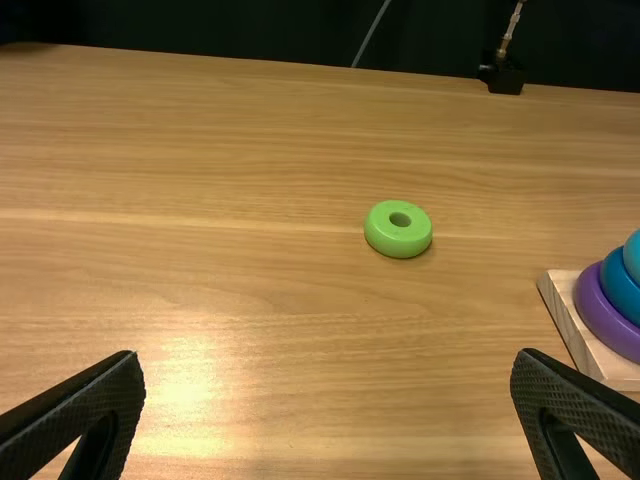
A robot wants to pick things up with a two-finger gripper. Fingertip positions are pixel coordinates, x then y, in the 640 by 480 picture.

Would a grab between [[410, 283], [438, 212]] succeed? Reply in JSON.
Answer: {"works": false, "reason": "slips"}

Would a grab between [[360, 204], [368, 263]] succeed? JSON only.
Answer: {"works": false, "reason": "slips"}

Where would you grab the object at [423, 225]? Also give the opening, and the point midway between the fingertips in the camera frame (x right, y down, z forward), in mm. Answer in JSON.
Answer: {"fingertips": [[350, 221], [441, 247]], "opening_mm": 73, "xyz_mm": [57, -3, 308]}

